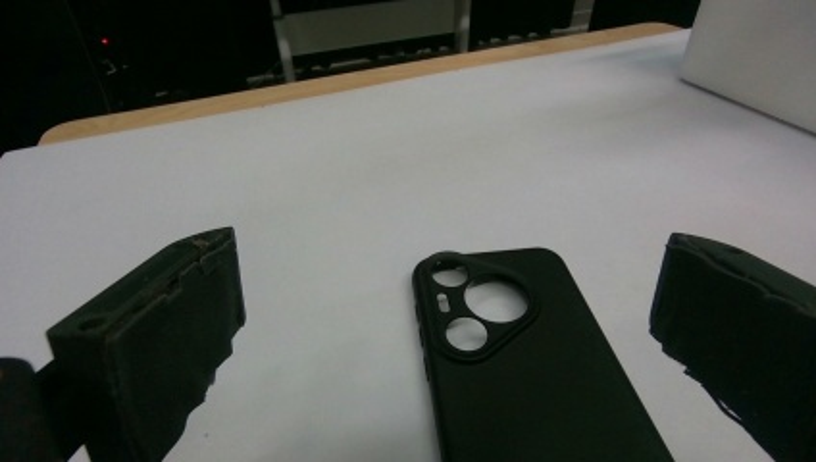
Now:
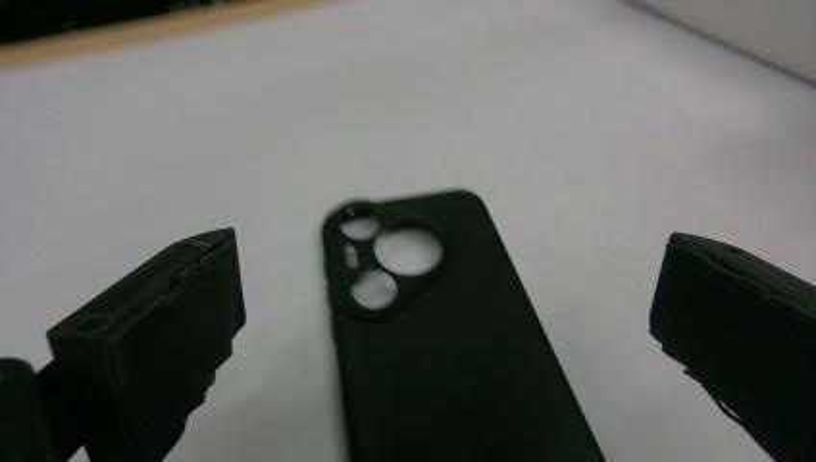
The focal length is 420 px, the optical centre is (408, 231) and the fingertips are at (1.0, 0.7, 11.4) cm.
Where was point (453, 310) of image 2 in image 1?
[541, 359]
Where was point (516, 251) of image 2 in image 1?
[598, 307]
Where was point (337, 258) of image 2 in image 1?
[430, 302]
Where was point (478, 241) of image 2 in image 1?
[562, 296]
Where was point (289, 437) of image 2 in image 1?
out of view
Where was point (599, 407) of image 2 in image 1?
out of view
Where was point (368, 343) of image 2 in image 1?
[461, 382]
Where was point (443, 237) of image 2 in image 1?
[528, 290]
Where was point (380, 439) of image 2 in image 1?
out of view
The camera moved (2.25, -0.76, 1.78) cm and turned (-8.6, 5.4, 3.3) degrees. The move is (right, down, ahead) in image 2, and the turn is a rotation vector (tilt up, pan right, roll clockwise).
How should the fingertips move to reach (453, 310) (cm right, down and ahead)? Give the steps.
Match in image 1: (541, 359)
Lens distortion: small
Without the rotation = (541, 359) rotated by (8.6, -5.4, -3.3) degrees = (500, 284)
Shift in x = 500 - 453 = 47 px
Pixels from centre = 500 - 408 = 92 px
Depth = (focal length * move right - pixels from centre * move ahead) / shift = (420 * 2.25 - 92 * 1.78) / 47 = (945 - 163.76) / 47 = 781.24 / 47 = 16.6 cm
Right of the camera = (x - centre x) * depth / focal length = (453 - 408) * 16.6 / 420 = 1.8 cm
Down from the camera = (y - centre y) * depth / focal length = (310 - 231) * 16.6 / 420 = 3.1 cm
Offset = (right, down, depth) - fingertips = (1.8, 3.1, 16.6) - (1.0, 0.7, 11.4) = (0.8, 2.4, 5.2) cm
Between the fingers? no
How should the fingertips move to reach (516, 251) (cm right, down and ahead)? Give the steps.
Match in image 1: (598, 307)
Lens distortion: small
Without the rotation = (598, 307) rotated by (8.6, -5.4, -3.3) degrees = (552, 232)
Shift in x = 552 - 516 = 36 px
Pixels from centre = 552 - 408 = 144 px
Depth = (focal length * move right - pixels from centre * move ahead) / shift = (420 * 2.25 - 144 * 1.78) / 36 = (945 - 256.32) / 36 = 688.68 / 36 = 19.1 cm
Right of the camera = (x - centre x) * depth / focal length = (516 - 408) * 19.1 / 420 = 4.9 cm
Down from the camera = (y - centre y) * depth / focal length = (251 - 231) * 19.1 / 420 = 0.9 cm
Offset = (right, down, depth) - fingertips = (4.9, 0.9, 19.1) - (1.0, 0.7, 11.4) = (3.9, 0.2, 7.7) cm
Between the fingers? no
